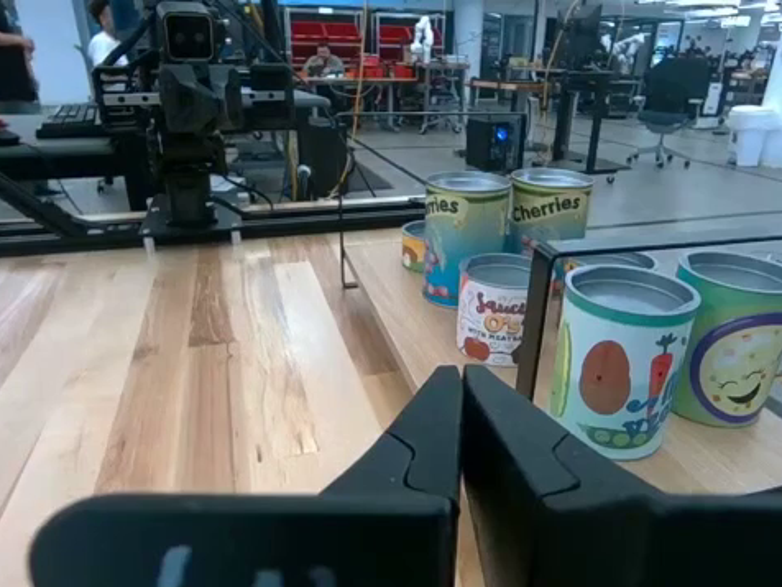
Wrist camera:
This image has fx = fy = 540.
- Is the teal can seen at <465, 203> within a radius of 0.5 metres around the gripper fingertips?
- Yep
